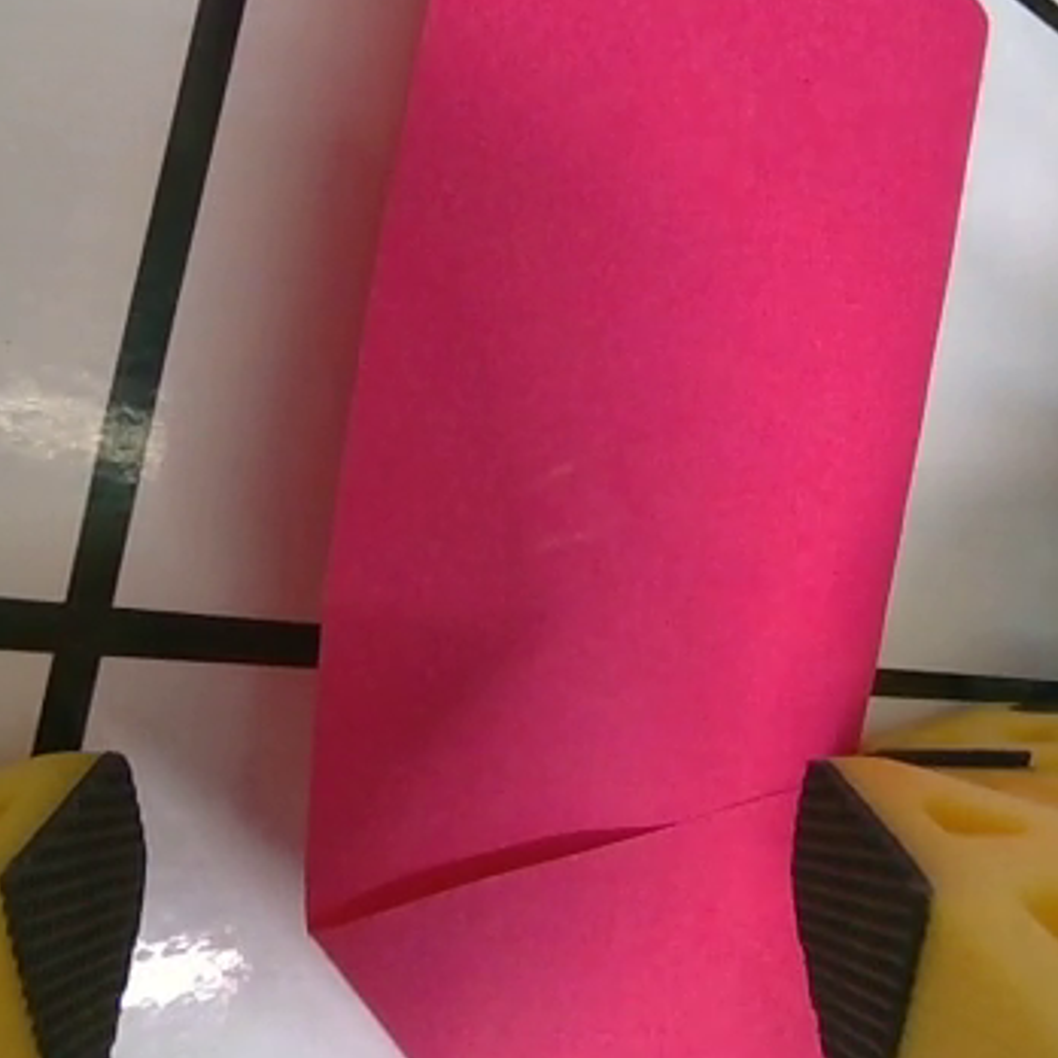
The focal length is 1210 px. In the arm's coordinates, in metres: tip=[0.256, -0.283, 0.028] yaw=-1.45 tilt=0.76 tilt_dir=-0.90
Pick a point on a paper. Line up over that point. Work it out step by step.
Paper: pixel (655, 396)
Spot straight below the gripper: (353, 747)
Error right in the image ≈ 0.035 m
Error up in the image ≈ 0.029 m
Image right, in the arm's axes = (cos(yaw), sin(yaw)) = (cos(-1.45), sin(-1.45)) = (0.121, -0.993)
Image up, in the arm's axes = (-sin(yaw), cos(yaw)) = (0.993, 0.121)
Move = error right · image right + error up · image up = 0.035 · (0.121, -0.993) + 0.029 · (0.993, 0.121) = (0.033, -0.031) m
Target = tip + move = (0.256, -0.283) + (0.033, -0.031) = (0.289, -0.314) m
Distance to move = √(0.033² + (-0.031)²) = 0.045 m
Lined up before the move (within 0.02 m)? 0.045 ≥ 0.02, so no
